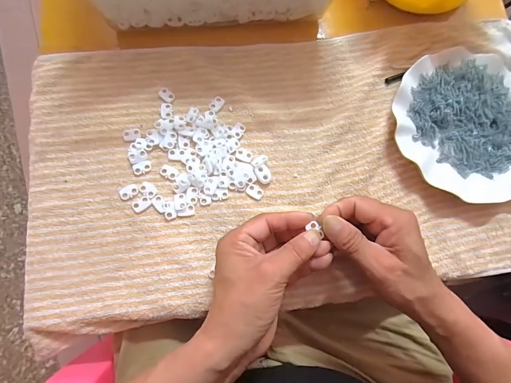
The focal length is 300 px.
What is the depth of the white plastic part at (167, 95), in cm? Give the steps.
Edges: (160, 89), (172, 101)
Real size ≈ 1.9 cm
Apparent size = √((172 - 160)² + (101 - 89)²) = 17 px
Distance = focal length · real size / apparent size = 300 · 1.9 / 17 = 33.5 cm
